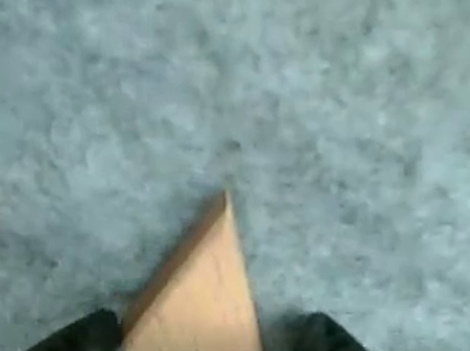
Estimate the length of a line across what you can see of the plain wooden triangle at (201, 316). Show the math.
Real size ≈ 2.4 cm
Edge pixels: (122, 335), (254, 304)
Size in the image = √((254 - 122)² + (335 - 304)²) = 136 px
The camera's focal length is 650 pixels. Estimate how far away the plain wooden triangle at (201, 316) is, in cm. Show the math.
Distance = focal length × real size / size in the image = 650 × 2.4 / 136 = 11.5 cm
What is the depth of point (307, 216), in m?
0.106
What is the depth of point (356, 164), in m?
0.101
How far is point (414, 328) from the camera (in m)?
0.117
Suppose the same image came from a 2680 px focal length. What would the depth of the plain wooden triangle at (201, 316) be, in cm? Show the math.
Distance = focal length × real size / size in the image = 2680 × 2.4 / 136 = 47.3 cm
